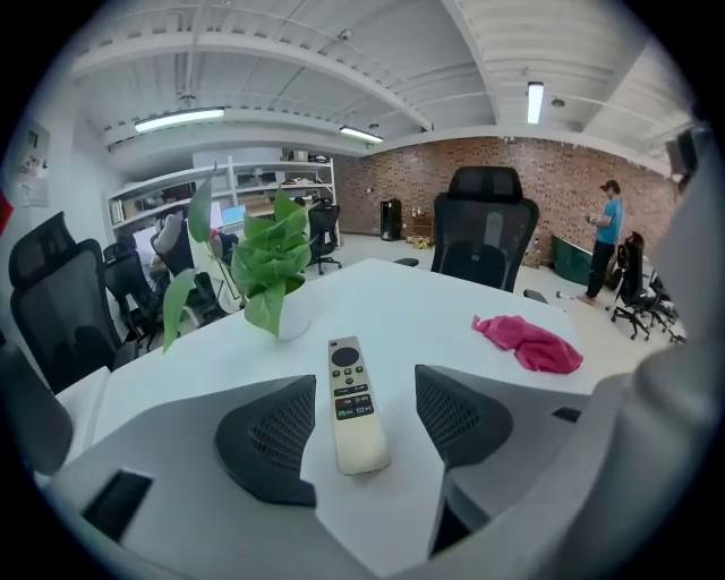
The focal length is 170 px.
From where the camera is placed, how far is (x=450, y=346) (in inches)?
8.91

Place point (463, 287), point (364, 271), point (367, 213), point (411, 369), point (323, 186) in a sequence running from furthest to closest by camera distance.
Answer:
point (367, 213), point (323, 186), point (364, 271), point (463, 287), point (411, 369)

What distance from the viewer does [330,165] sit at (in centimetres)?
292.0

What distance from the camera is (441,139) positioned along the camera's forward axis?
290.9 cm

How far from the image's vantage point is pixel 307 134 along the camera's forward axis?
9.188 ft

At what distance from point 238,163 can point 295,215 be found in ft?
9.817

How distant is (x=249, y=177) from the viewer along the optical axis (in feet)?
10.128

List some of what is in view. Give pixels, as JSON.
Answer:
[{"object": "cloth", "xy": [528, 341]}, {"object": "remote", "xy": [354, 397]}]

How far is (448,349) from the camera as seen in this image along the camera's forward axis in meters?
0.220

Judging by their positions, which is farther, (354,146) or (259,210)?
(354,146)

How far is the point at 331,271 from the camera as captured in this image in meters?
2.507

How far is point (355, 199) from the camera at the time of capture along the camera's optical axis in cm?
487.4

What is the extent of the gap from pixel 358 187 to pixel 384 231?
5.532ft

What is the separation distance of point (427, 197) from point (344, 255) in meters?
2.452

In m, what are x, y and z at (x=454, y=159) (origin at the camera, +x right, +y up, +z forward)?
(1.975, 2.803, 2.977)

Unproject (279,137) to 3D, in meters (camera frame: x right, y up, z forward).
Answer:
(-1.645, 2.879, 2.462)

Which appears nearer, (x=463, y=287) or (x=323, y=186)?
(x=463, y=287)

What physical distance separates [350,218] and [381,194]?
4.252ft
